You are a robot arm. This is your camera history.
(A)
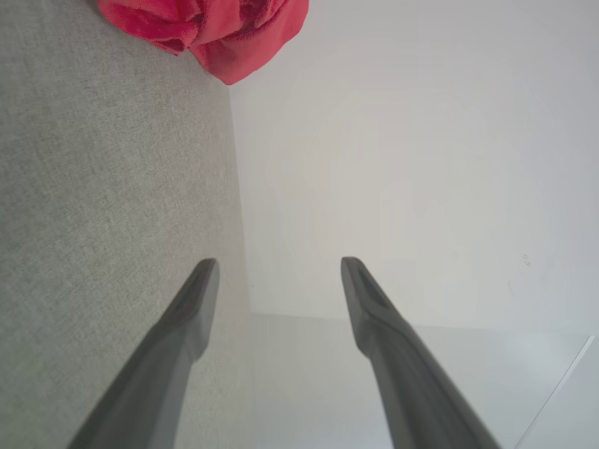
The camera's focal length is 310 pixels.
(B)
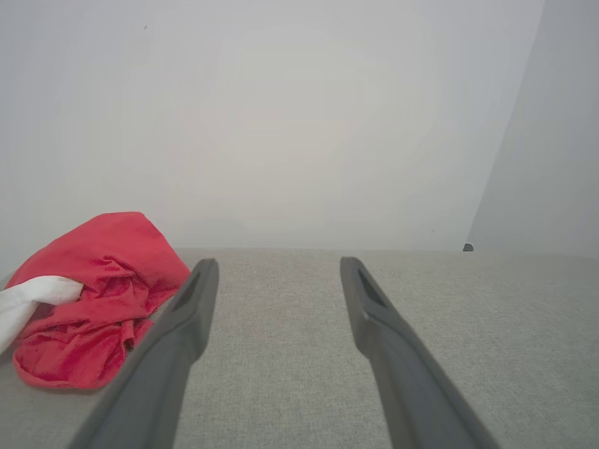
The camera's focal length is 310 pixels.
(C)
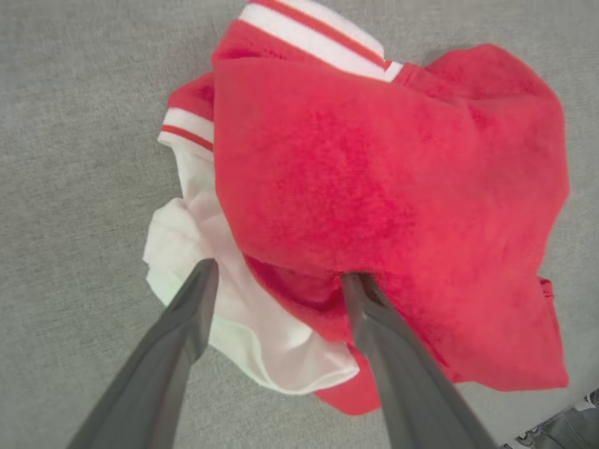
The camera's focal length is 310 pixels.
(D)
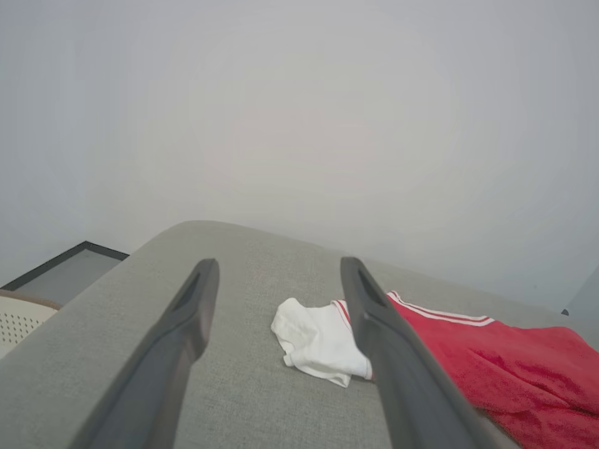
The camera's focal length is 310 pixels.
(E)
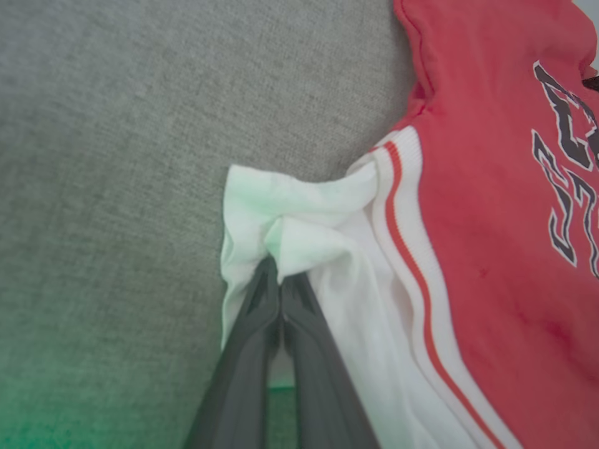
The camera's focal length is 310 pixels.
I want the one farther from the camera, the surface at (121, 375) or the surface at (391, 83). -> surface at (391, 83)
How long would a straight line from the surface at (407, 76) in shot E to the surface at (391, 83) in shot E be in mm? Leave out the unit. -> 13
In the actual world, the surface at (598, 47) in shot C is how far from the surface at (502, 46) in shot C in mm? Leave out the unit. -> 122
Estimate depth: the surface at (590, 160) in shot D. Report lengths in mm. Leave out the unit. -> 629
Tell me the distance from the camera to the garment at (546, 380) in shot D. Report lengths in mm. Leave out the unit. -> 273
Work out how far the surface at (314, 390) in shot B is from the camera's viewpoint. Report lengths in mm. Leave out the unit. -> 259
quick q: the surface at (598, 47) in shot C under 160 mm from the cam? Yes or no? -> No
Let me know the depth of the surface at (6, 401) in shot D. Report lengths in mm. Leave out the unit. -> 232
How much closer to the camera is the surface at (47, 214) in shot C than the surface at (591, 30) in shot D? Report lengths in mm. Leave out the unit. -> 397
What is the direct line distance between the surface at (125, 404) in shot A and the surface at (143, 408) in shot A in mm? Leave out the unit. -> 3
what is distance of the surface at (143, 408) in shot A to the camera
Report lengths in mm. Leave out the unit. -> 54
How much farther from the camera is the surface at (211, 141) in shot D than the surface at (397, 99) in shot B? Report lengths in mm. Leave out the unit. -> 114
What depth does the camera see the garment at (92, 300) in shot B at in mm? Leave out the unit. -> 252
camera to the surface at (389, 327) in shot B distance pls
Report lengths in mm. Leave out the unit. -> 76
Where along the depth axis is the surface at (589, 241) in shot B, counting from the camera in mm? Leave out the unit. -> 889
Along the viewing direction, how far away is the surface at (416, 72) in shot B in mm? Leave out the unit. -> 625
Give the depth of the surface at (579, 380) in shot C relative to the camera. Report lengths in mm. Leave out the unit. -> 293
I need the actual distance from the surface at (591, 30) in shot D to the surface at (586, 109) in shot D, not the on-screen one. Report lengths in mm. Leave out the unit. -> 143
